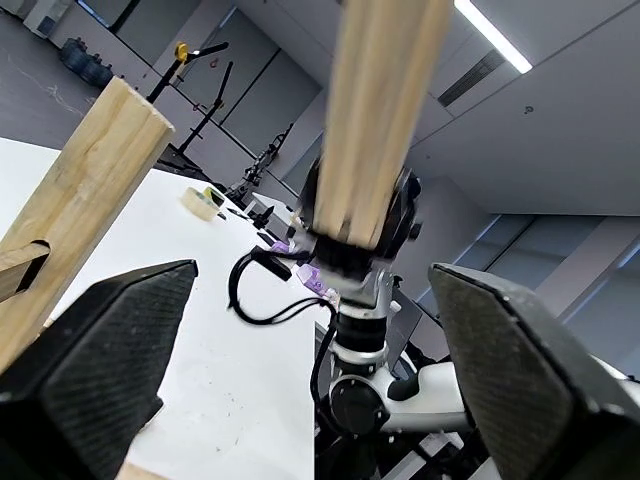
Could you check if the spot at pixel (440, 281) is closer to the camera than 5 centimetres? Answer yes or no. No
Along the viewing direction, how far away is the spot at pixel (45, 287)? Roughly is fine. Approximately 18 centimetres
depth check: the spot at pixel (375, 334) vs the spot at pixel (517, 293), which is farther The spot at pixel (375, 334)
